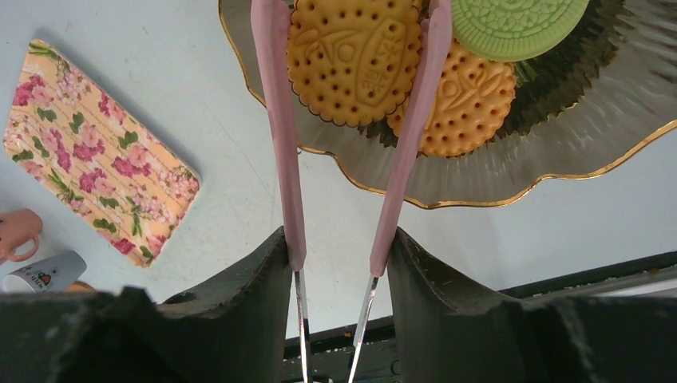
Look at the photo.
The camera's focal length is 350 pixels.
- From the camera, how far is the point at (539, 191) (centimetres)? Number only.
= 36
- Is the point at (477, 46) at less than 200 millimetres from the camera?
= yes
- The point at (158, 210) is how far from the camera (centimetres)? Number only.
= 50
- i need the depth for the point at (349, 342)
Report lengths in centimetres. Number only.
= 50
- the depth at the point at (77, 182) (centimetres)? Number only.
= 53
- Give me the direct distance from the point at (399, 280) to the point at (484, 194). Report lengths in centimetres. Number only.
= 5
